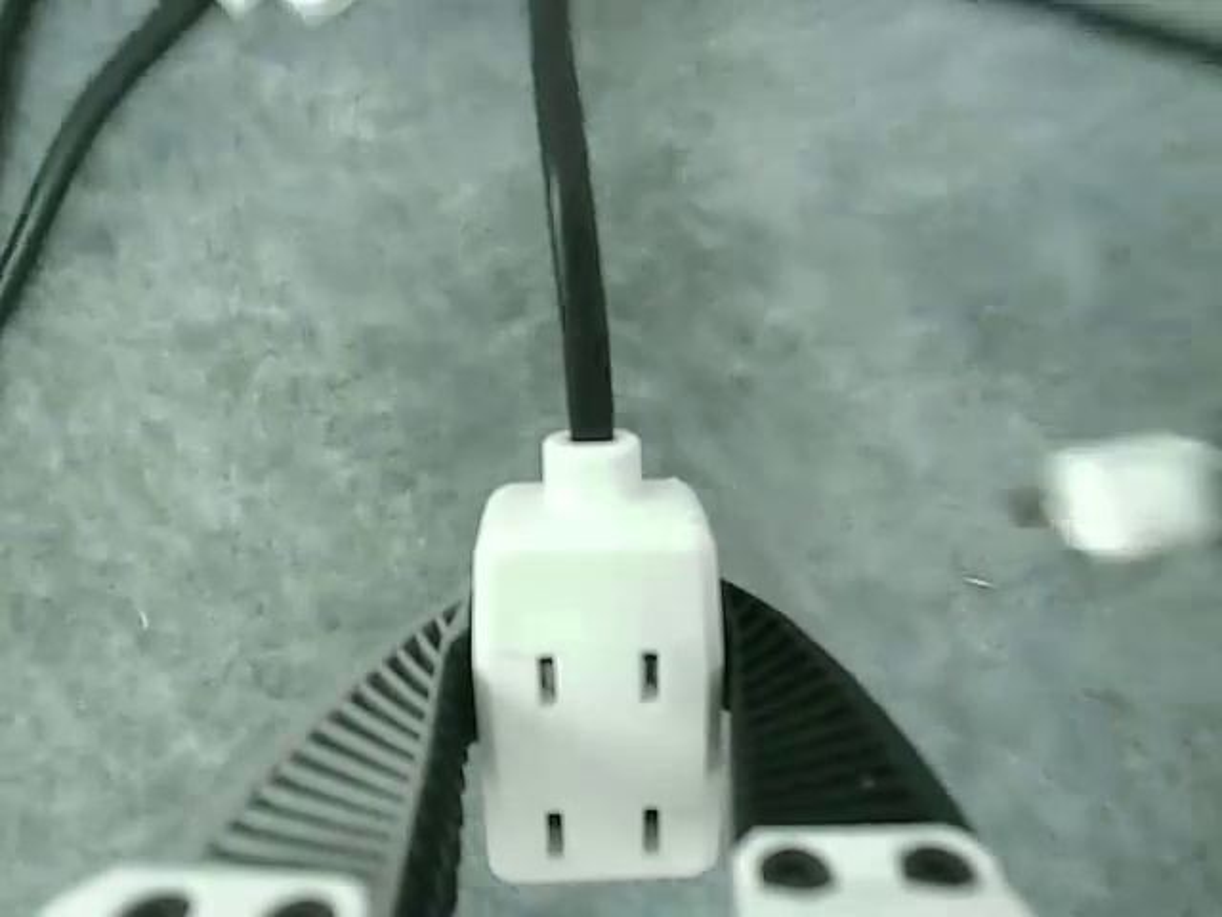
How broad is the white plug located at <596, 600>, in mm? Roughly is fine. Just the number.
Answer: 27
How long is the white plug located at <596, 600> please, in mm? Roughly is fine. Just the number.
Answer: 49
